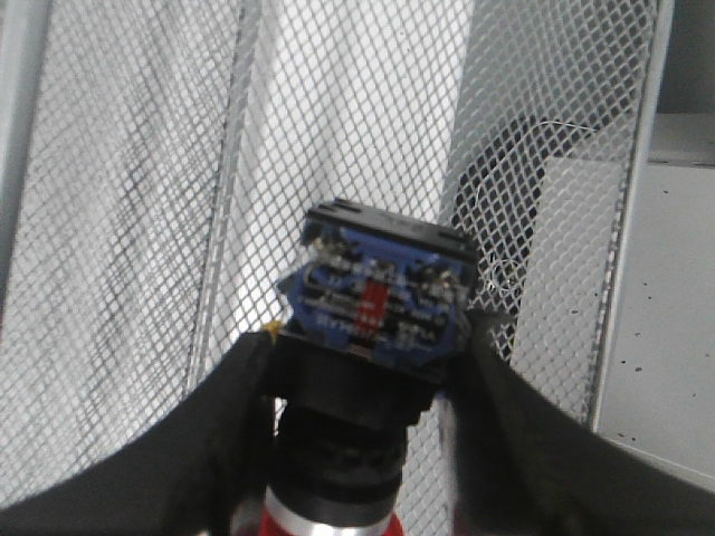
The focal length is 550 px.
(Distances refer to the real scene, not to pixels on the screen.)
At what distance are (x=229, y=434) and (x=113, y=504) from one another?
22mm

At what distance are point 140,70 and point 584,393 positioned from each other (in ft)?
0.72

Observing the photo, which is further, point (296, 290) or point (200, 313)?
point (200, 313)

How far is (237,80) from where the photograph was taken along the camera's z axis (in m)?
0.24

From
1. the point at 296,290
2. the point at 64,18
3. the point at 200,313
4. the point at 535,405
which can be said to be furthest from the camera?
the point at 200,313

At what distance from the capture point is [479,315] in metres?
0.12

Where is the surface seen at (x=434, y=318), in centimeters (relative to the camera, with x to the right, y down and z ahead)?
(1.4, 1.4, 10.3)

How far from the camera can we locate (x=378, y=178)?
24.6 cm

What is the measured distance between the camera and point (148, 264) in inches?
9.16

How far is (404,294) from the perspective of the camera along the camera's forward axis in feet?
0.34

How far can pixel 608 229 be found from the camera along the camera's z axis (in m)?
0.19

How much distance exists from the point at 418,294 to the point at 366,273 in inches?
0.41

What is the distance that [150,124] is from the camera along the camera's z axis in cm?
23.0

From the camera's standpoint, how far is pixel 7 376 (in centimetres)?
23.1

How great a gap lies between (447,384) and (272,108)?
0.541 ft

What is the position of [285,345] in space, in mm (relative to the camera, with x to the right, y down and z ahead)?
(-15, 20, 109)

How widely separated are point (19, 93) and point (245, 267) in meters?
0.17

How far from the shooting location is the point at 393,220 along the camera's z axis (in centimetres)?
11.6

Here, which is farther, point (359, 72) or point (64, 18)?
point (359, 72)

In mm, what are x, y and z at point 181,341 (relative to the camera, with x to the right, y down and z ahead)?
(-77, 43, 241)

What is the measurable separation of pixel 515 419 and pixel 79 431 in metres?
0.21

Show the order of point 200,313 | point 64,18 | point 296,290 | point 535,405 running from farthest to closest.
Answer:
point 200,313 → point 64,18 → point 296,290 → point 535,405

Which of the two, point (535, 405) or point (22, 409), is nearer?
point (535, 405)
